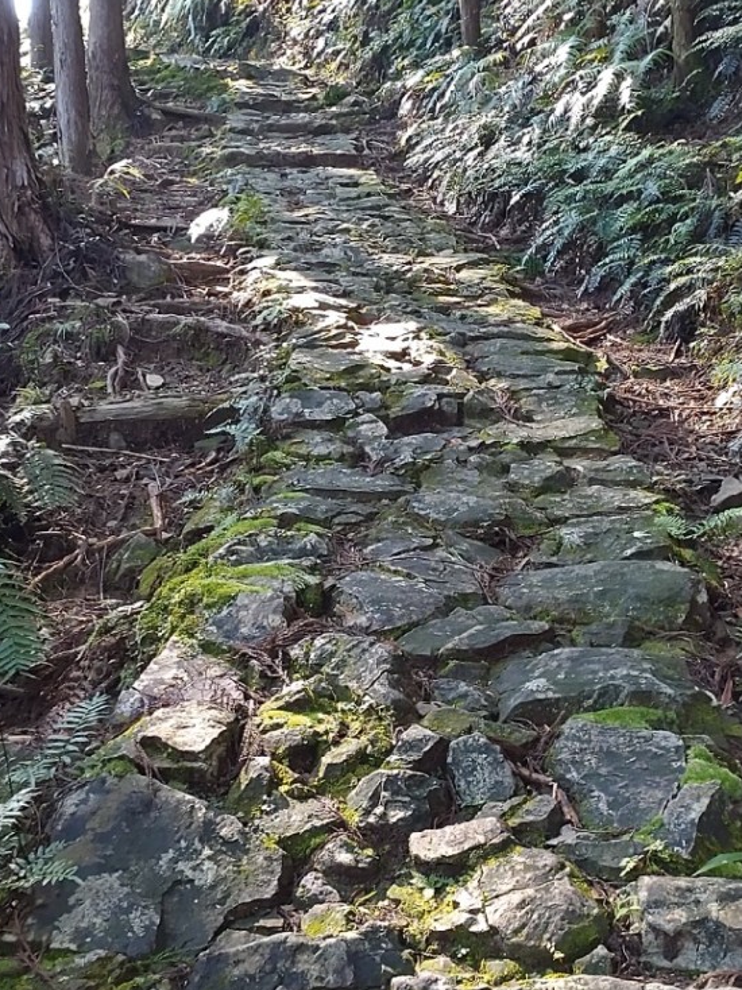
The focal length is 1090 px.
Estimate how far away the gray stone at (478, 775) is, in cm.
268.6
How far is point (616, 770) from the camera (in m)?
2.656
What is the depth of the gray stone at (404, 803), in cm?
257.2
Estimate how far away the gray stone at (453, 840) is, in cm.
243.8
